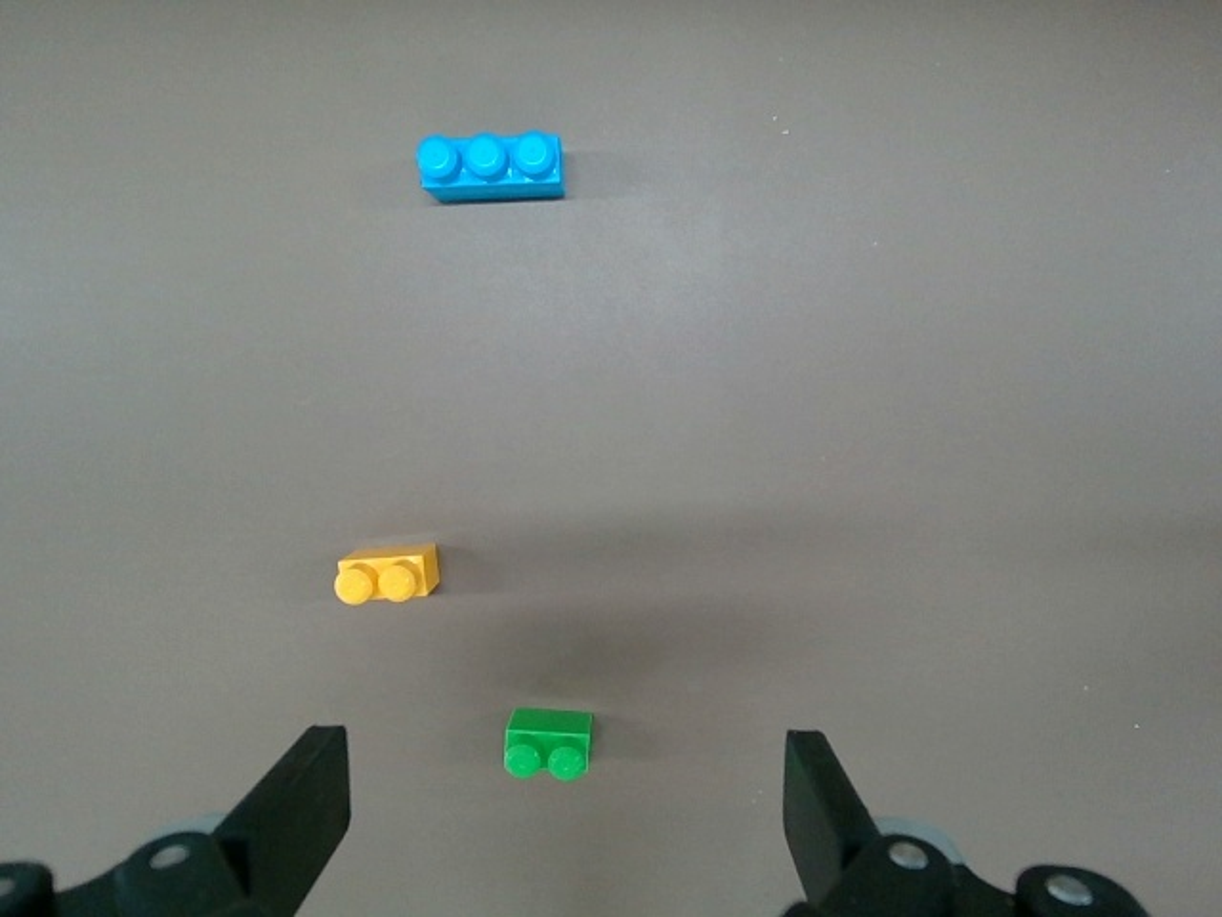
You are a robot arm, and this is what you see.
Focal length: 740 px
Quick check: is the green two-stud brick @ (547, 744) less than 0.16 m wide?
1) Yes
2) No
1

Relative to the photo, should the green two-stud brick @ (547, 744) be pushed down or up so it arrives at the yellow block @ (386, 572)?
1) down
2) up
2

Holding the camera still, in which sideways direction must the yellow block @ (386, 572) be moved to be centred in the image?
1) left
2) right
2

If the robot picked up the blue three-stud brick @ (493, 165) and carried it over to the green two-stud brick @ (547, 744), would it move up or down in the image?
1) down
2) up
1

